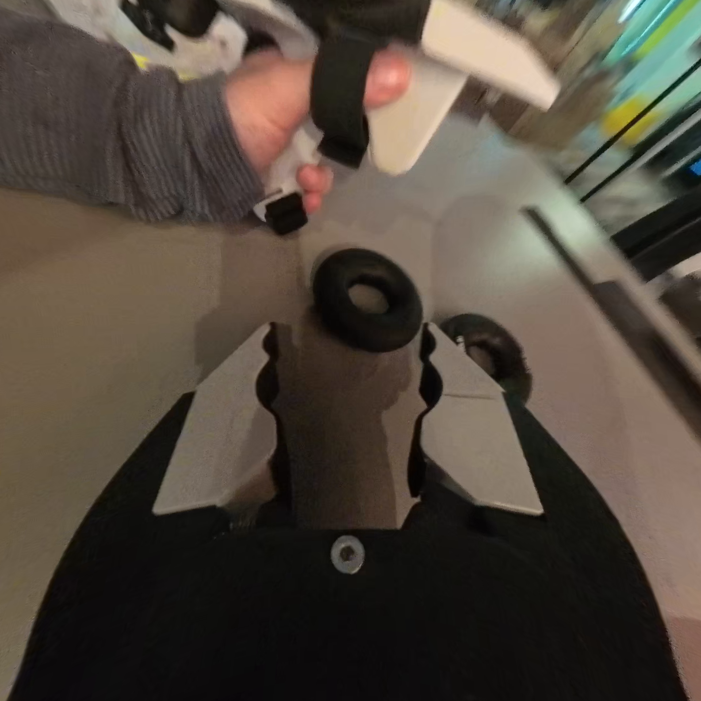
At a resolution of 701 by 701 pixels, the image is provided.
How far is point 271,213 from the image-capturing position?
0.175m

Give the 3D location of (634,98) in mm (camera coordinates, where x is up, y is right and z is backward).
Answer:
(3194, 3597, -3732)

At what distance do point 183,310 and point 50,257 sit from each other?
0.203 ft

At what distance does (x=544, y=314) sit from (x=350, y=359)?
225mm

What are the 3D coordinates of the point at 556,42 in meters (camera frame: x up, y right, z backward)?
(2.379, 1.592, -2.272)

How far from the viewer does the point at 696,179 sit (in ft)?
13.724

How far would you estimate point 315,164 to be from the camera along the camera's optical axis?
0.541 feet

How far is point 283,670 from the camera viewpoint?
0.127ft

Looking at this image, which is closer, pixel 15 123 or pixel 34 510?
pixel 34 510

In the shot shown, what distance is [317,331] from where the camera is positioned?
7.06 inches

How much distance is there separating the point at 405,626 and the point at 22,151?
8.47 inches

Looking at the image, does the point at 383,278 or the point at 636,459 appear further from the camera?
the point at 636,459

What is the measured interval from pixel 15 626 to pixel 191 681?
0.106m

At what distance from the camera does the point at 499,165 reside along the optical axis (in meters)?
0.429

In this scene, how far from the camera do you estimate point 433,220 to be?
289mm

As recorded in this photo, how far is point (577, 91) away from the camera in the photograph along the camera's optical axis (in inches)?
100.99

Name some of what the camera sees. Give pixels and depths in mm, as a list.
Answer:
- grey ribbed sleeve (106, 125): 127 mm
- tyre (366, 299): 206 mm

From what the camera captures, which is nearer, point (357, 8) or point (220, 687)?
point (220, 687)
